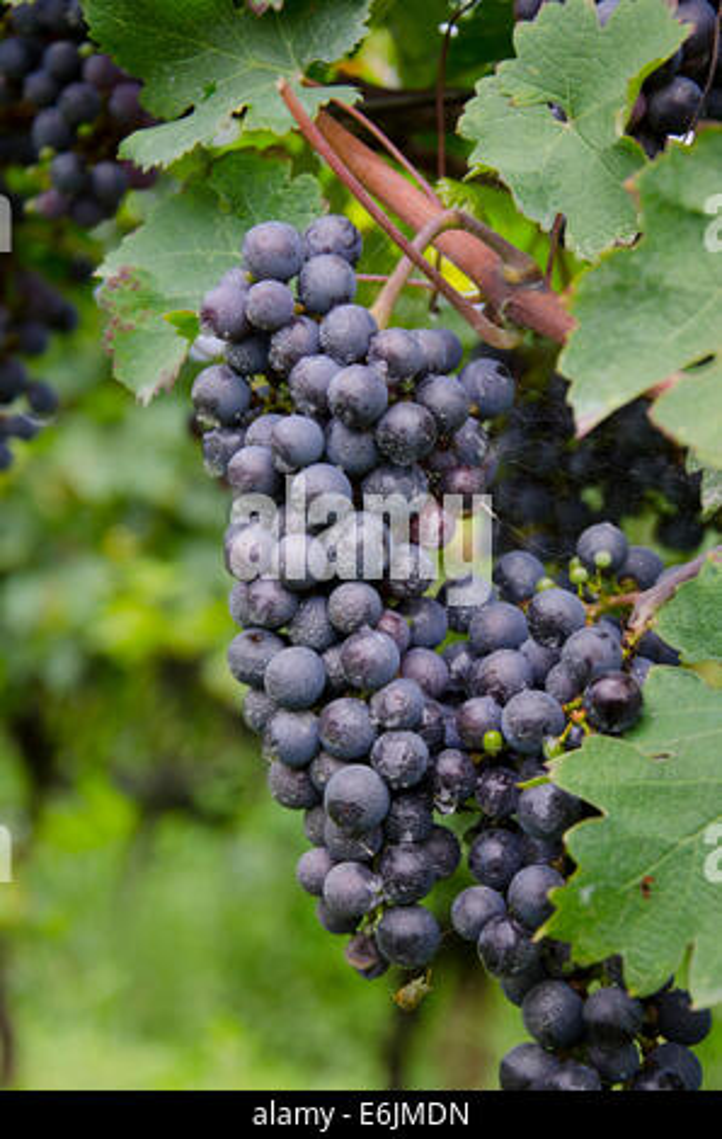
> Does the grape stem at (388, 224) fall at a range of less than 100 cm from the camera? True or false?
true
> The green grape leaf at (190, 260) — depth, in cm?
about 47.6 cm
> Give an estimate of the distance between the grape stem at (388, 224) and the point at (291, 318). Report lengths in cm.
about 3.1 cm
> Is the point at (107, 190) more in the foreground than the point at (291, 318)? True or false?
false
